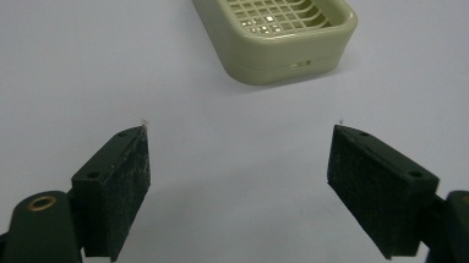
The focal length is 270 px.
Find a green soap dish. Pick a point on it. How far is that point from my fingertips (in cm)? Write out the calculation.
Where the fingertips would meet: pixel (234, 145), depth ≈ 11.4 cm
Green soap dish: pixel (281, 23), depth ≈ 18.5 cm
Ahead = object depth − fingertip depth = 18.5 − 11.4 = 7.1 cm
Right of the fingertips ≈ 3.9 cm
Down from the fingertips ≈ -8.0 cm
Total distance = √(ahead² + right² + down²) = √(7.1² + 3.9² + (-8.0)²) = 11.4 cm
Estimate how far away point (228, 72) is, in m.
0.175
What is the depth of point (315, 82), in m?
0.177
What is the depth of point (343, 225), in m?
0.125
